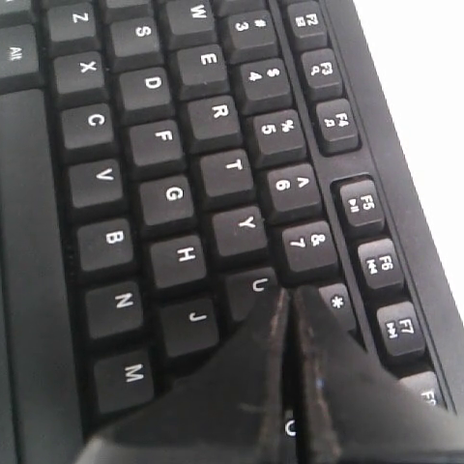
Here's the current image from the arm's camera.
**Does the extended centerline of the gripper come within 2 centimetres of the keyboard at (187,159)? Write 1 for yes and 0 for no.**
0

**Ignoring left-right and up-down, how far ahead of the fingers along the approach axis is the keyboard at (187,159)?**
4.5 centimetres

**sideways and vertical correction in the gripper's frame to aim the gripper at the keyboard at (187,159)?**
left: 3.1 centimetres and up: 3.7 centimetres

